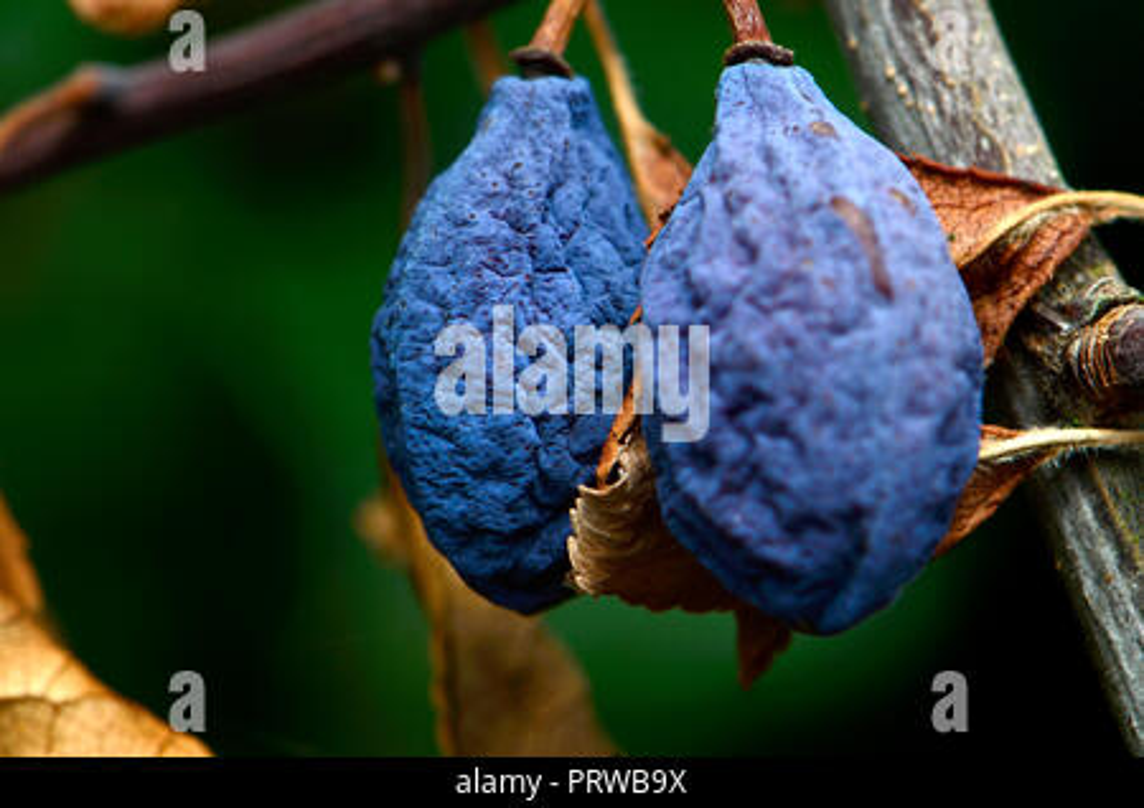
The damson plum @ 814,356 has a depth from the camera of 103 millimeters.
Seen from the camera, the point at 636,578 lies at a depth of 116 millimeters.
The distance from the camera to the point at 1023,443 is 113 millimeters.
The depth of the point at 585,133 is 122 millimeters.
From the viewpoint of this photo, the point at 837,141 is 108 millimeters away.
